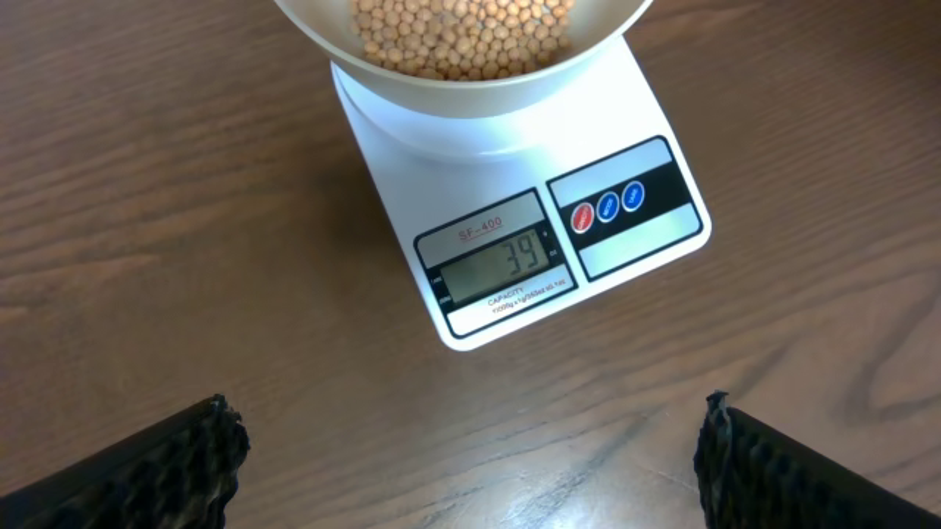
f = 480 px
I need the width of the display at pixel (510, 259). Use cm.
around 1.9 centimetres
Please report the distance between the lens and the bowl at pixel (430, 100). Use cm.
around 17.9 centimetres
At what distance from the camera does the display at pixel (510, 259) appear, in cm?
around 24.1 centimetres
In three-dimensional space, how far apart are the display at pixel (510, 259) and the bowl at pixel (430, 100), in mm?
around 92 millimetres
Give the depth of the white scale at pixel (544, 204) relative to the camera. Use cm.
around 24.3 centimetres
